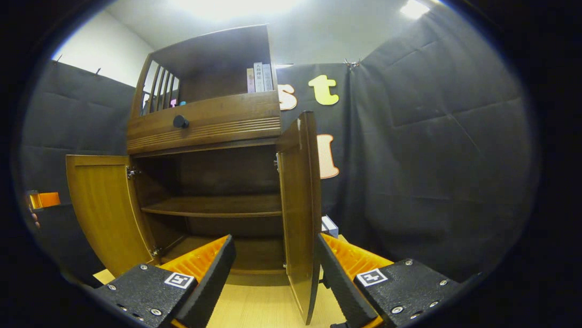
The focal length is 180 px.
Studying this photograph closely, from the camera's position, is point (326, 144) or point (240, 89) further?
point (326, 144)

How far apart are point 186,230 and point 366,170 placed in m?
1.054

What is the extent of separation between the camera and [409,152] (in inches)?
24.85

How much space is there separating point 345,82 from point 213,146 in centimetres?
114.6

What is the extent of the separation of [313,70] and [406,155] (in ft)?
3.170

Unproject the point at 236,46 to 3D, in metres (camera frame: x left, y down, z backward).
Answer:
(0.213, -0.560, -0.528)

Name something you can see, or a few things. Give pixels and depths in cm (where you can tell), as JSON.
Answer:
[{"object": "small white box", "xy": [330, 226], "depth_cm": 55.6}, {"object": "pale wood floor", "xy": [257, 312]}]

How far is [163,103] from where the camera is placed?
560 millimetres

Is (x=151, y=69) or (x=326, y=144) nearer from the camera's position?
(x=151, y=69)

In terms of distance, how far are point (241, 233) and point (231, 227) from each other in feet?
0.198

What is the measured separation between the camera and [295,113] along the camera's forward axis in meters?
1.099

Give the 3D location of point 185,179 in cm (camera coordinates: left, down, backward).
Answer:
(48.1, 8.4, -67.7)

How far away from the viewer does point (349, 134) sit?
1.094 m

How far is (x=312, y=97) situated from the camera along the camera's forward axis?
3.643 feet

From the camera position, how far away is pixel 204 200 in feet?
1.782

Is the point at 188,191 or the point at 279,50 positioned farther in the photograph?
the point at 279,50

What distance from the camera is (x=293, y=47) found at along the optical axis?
1092 mm

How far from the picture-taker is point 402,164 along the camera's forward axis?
675 mm
